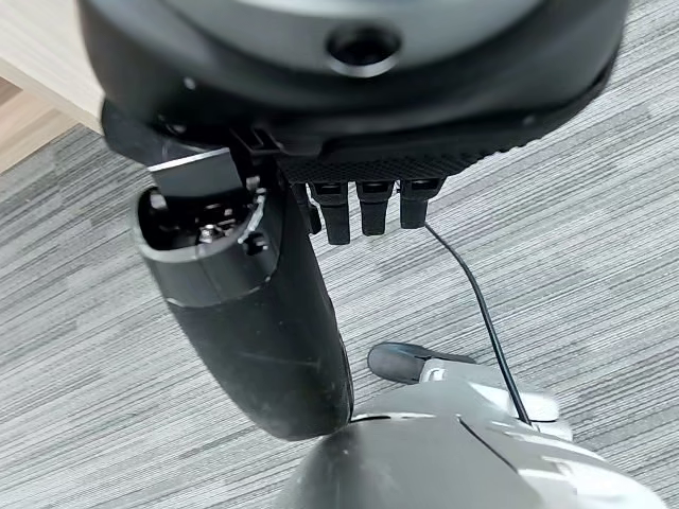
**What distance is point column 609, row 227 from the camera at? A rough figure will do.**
Looks like 53 cm.

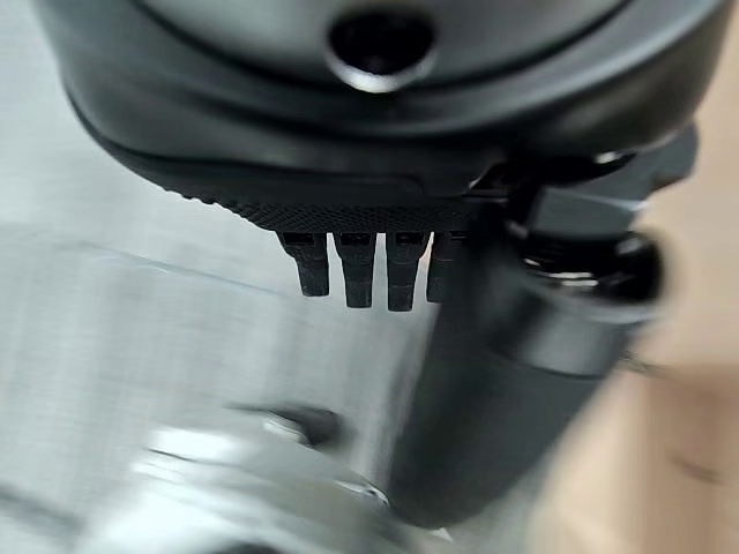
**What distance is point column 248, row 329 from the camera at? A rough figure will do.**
Looks like 52 cm.

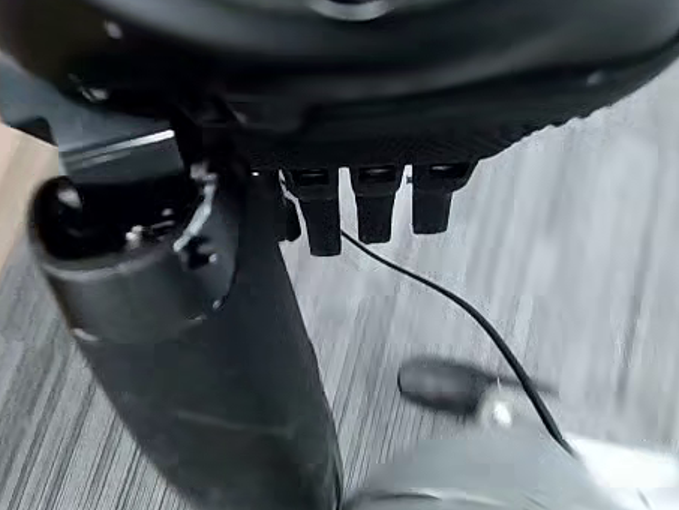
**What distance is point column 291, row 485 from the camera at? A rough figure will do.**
Looks like 9 cm.

